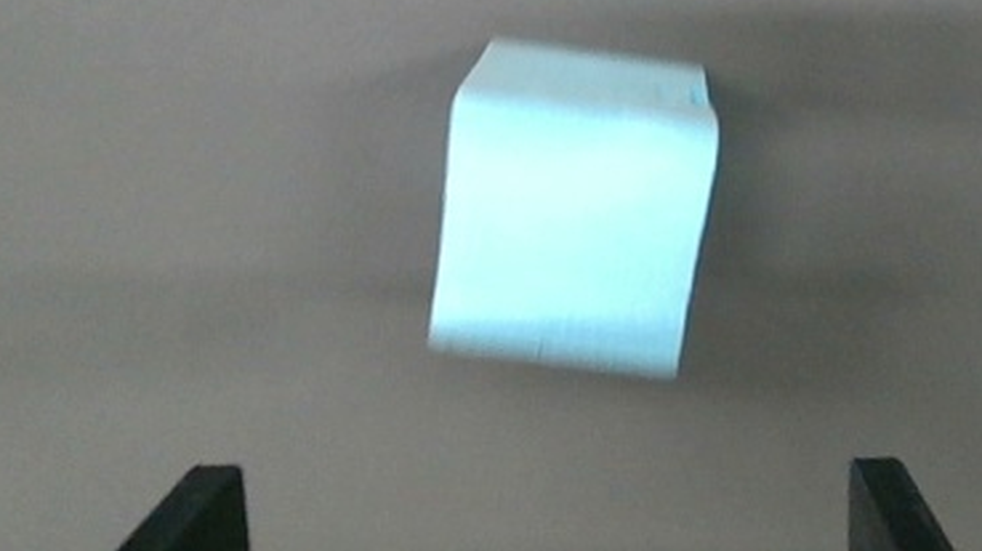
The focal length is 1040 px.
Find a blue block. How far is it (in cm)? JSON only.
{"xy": [584, 153], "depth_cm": 21.8}
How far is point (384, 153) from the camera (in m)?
0.288
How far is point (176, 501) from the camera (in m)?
0.137
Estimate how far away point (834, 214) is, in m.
0.292
